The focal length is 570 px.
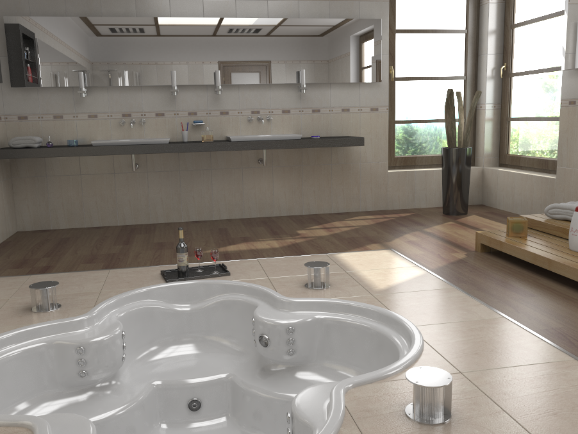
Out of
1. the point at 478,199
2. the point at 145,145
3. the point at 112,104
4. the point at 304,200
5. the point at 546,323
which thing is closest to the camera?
the point at 546,323

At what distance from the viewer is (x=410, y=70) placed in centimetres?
595

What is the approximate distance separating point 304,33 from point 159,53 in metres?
1.37

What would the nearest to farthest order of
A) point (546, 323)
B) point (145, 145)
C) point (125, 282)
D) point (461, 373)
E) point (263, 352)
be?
point (461, 373)
point (546, 323)
point (263, 352)
point (125, 282)
point (145, 145)

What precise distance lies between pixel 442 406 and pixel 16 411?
1.94 meters

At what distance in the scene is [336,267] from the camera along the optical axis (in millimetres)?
3727

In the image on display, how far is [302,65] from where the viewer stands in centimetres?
546

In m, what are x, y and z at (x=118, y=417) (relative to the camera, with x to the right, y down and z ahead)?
(-0.82, 0.97, 2.74)

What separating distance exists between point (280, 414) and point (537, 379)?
1288 mm

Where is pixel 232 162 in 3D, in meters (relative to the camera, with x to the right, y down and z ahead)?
(-0.55, -0.53, 5.56)

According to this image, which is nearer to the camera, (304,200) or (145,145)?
(145,145)

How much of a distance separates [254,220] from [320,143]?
3.27 ft

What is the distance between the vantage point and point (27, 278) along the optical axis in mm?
3649

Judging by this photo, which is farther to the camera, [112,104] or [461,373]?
[112,104]

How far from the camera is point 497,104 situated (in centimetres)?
601

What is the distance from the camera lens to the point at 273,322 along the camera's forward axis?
291 cm

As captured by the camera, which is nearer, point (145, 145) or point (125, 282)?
point (125, 282)

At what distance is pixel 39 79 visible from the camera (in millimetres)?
5024

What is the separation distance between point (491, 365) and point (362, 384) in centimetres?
54

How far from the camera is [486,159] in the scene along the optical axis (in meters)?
6.08

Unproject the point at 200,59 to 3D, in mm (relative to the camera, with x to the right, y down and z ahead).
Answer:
(-816, -1460, 5264)

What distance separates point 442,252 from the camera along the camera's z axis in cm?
407

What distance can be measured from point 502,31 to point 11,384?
549cm
